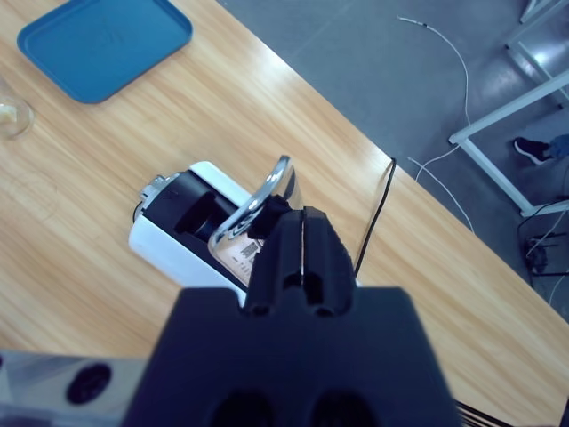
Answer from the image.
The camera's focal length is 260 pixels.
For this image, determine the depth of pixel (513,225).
I'd say 65.6 in.
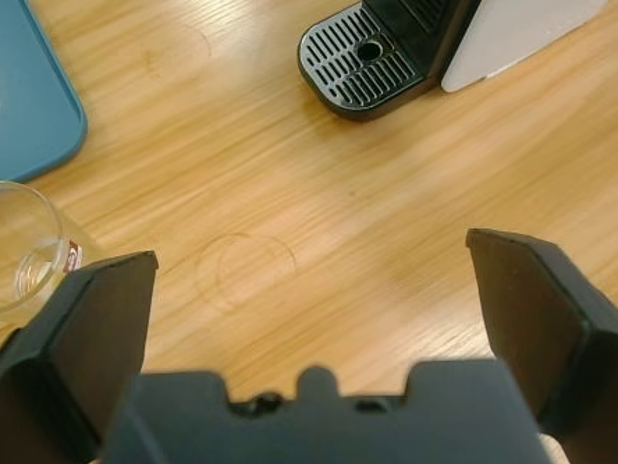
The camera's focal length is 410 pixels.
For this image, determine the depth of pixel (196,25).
I'd say 14.6 in.
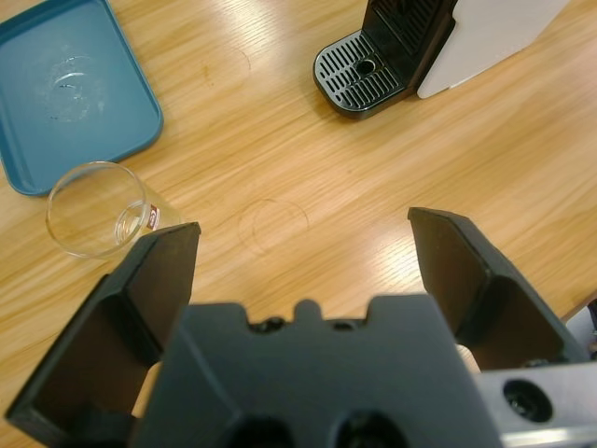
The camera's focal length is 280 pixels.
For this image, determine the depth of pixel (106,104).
I'd say 12.0 in.
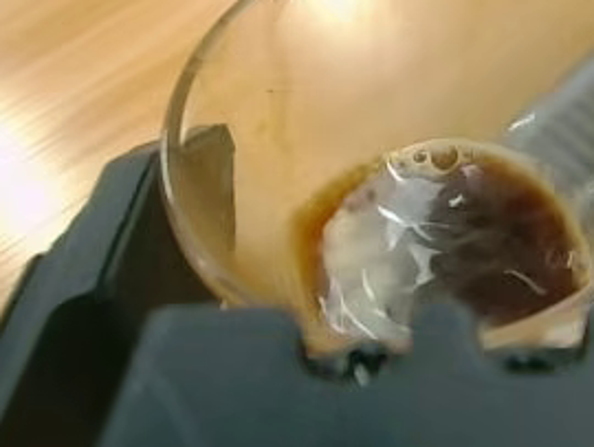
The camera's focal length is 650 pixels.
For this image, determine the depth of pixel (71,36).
I'd say 11.4 in.
